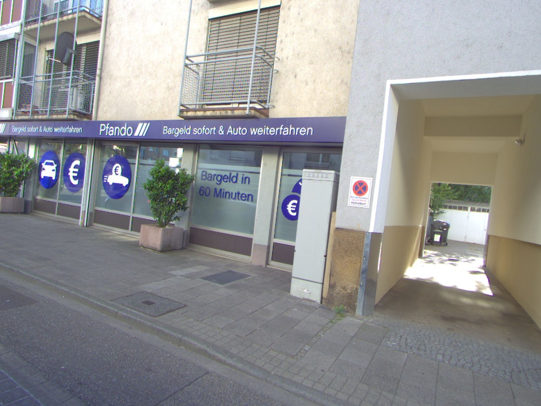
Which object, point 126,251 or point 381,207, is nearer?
point 381,207

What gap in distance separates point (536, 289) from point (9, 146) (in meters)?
15.8

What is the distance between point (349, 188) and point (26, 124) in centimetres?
1081

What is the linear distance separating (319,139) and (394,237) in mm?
2237

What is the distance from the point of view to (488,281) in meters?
9.05

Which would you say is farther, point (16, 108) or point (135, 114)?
point (16, 108)

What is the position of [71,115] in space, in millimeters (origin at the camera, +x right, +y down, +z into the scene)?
(-5527, -2320, 9346)

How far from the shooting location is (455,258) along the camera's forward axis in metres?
15.0

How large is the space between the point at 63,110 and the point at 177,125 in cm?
437

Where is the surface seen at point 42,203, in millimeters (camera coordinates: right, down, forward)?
(-7495, 17, 11010)

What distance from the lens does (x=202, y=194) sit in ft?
26.4

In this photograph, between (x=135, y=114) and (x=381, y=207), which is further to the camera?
(x=135, y=114)

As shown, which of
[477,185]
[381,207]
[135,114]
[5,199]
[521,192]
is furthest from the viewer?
[477,185]

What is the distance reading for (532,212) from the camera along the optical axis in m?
6.16

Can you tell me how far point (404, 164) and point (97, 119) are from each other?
8378 mm

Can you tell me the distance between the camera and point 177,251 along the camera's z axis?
7545 millimetres

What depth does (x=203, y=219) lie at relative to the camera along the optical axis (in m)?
8.21

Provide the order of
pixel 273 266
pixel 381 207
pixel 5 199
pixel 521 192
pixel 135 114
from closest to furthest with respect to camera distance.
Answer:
pixel 381 207 → pixel 273 266 → pixel 521 192 → pixel 135 114 → pixel 5 199

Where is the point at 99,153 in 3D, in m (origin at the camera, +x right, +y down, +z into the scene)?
(-4.98, -1.39, 9.76)

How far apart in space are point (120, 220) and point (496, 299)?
30.0 ft

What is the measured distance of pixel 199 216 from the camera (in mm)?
8203

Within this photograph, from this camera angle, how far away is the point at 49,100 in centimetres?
1146

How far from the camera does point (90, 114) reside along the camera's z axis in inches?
385
